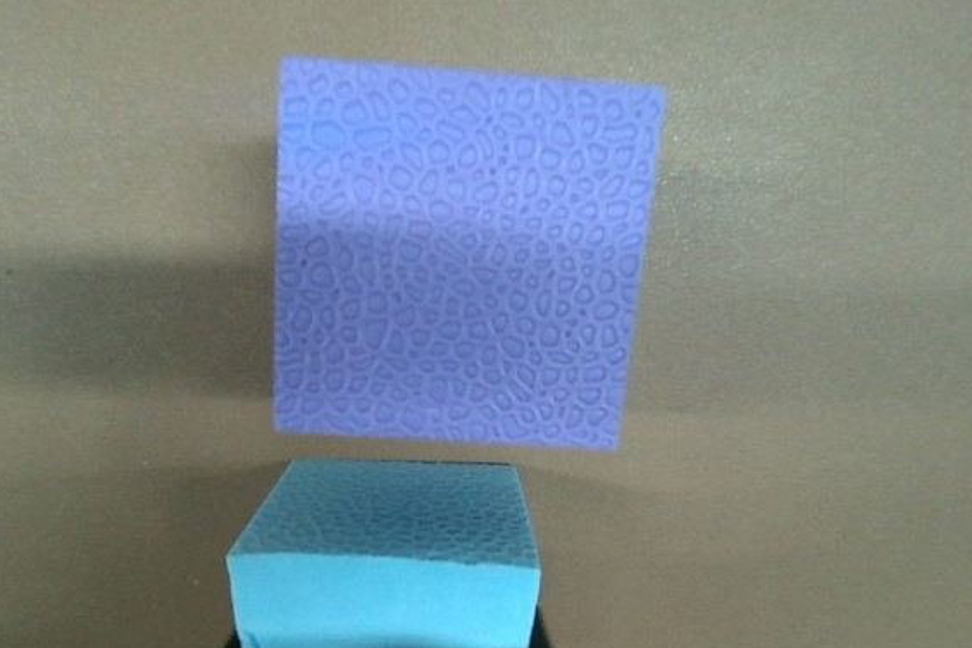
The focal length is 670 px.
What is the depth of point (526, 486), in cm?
17.9
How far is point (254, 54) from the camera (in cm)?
15.1
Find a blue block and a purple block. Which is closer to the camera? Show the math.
Blue block: at (386, 578), depth ≈ 12.4 cm
Purple block: at (462, 209), depth ≈ 9.9 cm
Comparison: 9.9 < 12.4
Closer to the camera: purple block
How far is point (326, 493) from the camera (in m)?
0.151
